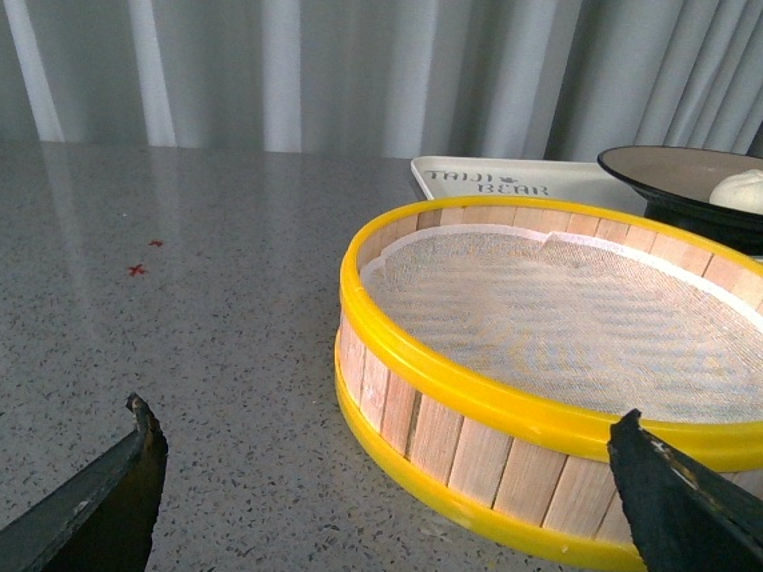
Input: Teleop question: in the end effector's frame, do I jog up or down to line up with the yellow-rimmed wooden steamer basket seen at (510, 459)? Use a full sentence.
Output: In the gripper's frame, pointing straight at the yellow-rimmed wooden steamer basket seen at (510, 459) requires the gripper to move down.
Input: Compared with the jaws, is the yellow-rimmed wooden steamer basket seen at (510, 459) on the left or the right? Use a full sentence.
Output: To reach the yellow-rimmed wooden steamer basket seen at (510, 459), the hand has to go right.
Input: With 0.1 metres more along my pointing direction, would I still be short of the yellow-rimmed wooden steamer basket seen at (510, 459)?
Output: no
